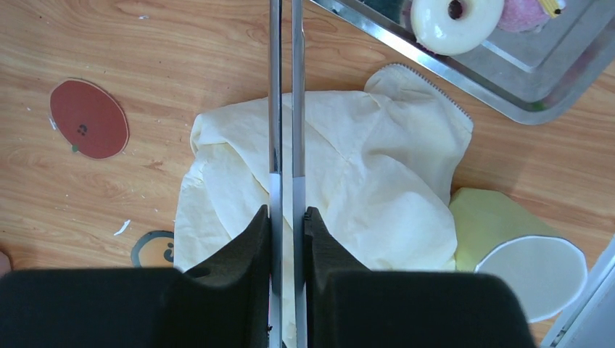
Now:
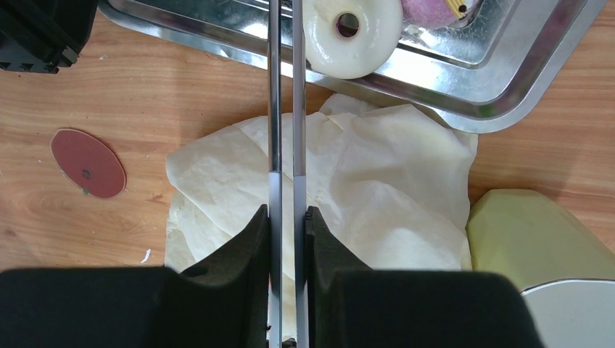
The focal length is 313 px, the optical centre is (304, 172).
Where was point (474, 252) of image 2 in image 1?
[456, 226]
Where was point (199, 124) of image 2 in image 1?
[223, 96]
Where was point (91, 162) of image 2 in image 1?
[92, 118]
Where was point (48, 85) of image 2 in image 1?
[71, 32]
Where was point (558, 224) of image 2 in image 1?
[515, 208]
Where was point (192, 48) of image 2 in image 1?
[236, 28]
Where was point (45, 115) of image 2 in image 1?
[56, 62]
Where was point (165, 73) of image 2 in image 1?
[203, 44]
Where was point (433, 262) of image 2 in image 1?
[433, 222]
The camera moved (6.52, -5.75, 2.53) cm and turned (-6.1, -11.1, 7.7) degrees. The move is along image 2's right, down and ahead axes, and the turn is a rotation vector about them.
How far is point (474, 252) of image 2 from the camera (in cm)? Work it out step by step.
Same point in image 1: (456, 226)
Lens distortion: small
Corrected for the turn = (456, 226) rotated by (6.1, 11.1, -7.7) degrees = (542, 169)
Parallax in y = 169 - 252 = -83 px
Pixels from centre = 169 - 172 = -3 px
Depth = (focal length × move down - pixels from centre × move ahead) / parallax = (313 × (-5.75) - (-3) × 2.53) / (-83) = (-1799.75 - (-7.59)) / (-83) = -1792.16 / (-83) = 21.6 cm
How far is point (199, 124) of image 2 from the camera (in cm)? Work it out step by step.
Same point in image 1: (223, 96)
Lens distortion: small
Corrected for the turn = (223, 96) rotated by (6.1, 11.1, -7.7) degrees = (272, 71)
Parallax in x = 272 - 199 = 73 px
Pixels from centre = 272 - 304 = -32 px
Depth = (focal length × move right - pixels from centre × move ahead) / parallax = (313 × 6.52 - (-32) × 2.53) / 73 = (2040.76 - (-80.96)) / 73 = 2121.72 / 73 = 29.1 cm
